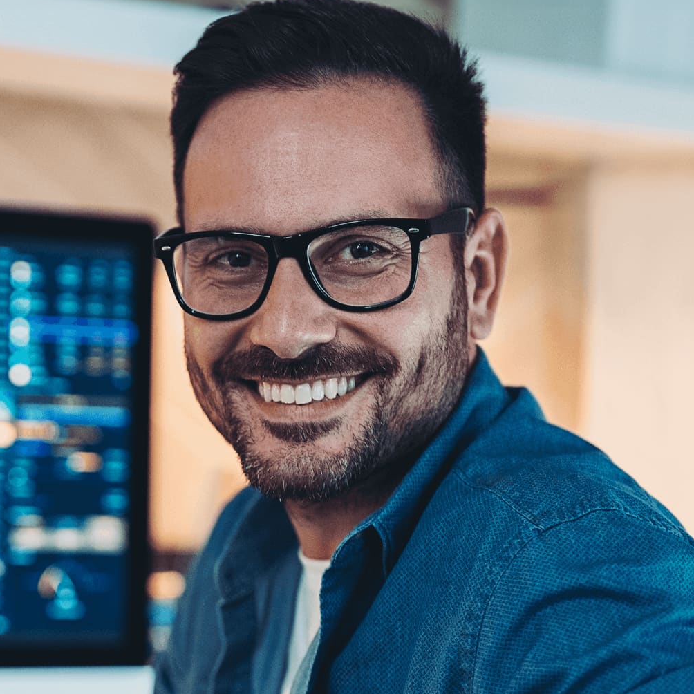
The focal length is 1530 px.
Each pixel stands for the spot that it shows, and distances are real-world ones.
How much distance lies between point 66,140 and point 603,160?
63 cm

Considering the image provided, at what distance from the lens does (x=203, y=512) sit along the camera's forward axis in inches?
69.3

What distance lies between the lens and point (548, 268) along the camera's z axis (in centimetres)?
193

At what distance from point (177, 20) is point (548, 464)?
63 centimetres

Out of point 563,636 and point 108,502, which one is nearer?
point 563,636

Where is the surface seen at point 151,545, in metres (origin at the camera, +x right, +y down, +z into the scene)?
(-0.18, 0.18, 1.39)

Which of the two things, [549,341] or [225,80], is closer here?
[225,80]

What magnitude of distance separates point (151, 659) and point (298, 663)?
0.37m

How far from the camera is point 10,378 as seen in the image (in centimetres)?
134

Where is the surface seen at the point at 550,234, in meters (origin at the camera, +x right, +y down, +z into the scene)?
(0.25, -0.14, 1.92)

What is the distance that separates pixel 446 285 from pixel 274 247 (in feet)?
0.38

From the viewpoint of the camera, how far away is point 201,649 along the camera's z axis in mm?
1131

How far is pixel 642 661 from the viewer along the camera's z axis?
712mm

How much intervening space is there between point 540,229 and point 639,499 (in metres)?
1.12

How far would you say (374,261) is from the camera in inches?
37.5

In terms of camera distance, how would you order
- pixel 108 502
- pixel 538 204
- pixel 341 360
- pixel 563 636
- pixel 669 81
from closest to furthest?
pixel 563 636 → pixel 341 360 → pixel 108 502 → pixel 669 81 → pixel 538 204

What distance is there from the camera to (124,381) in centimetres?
138

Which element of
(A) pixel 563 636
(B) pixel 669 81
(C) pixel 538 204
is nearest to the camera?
(A) pixel 563 636

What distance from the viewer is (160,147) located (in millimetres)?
1765

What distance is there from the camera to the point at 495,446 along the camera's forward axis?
0.93m

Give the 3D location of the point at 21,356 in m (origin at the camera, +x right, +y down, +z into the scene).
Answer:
(-0.29, 0.01, 1.35)

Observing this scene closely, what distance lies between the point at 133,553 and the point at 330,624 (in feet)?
1.64

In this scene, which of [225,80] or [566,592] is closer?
[566,592]
